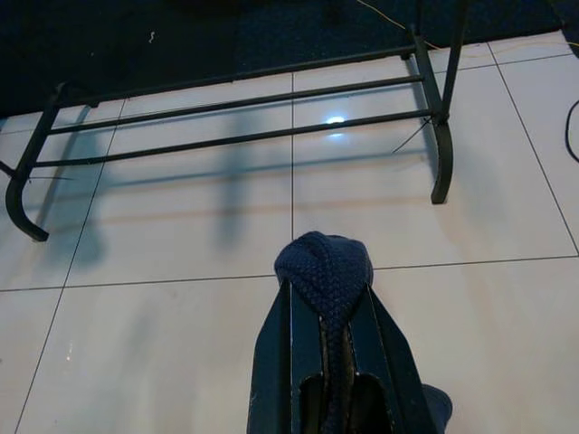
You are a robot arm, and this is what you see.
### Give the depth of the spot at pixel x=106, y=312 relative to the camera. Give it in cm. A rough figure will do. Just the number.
83

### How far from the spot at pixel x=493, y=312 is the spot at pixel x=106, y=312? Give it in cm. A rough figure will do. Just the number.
82

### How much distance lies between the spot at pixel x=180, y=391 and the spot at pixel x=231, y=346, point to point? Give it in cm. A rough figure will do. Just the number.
13

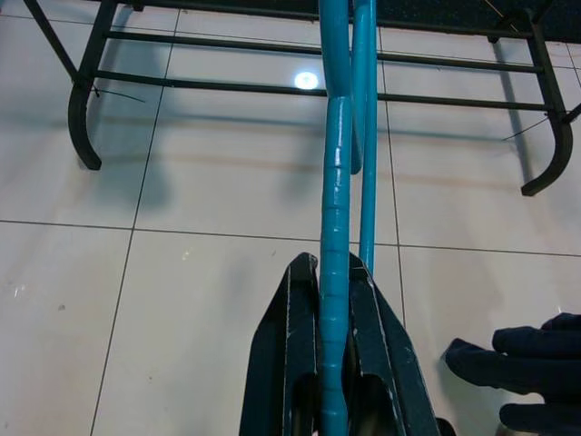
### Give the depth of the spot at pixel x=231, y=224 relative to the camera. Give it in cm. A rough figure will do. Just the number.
78

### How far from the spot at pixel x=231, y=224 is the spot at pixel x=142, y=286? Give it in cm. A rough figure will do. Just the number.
21

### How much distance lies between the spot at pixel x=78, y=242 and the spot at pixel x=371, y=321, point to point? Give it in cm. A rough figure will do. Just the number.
81

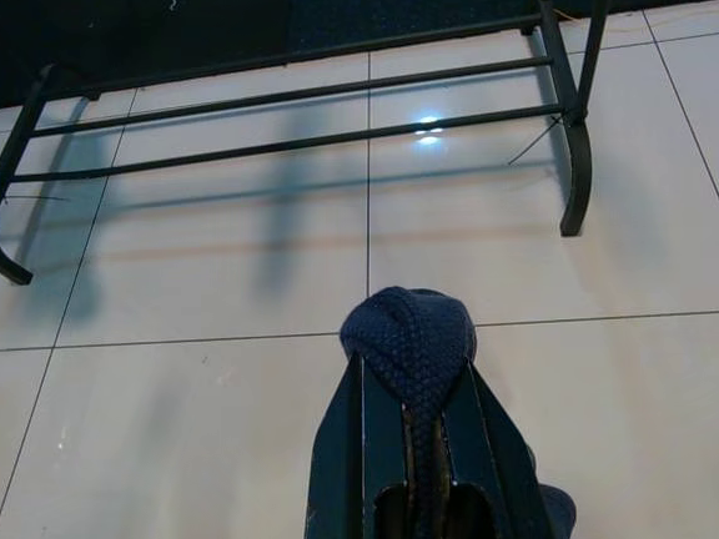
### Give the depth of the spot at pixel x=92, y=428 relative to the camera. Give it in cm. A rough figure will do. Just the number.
81

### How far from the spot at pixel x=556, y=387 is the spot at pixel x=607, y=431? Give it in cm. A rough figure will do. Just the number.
8

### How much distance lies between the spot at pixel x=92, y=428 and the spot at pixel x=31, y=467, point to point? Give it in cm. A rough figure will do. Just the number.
11

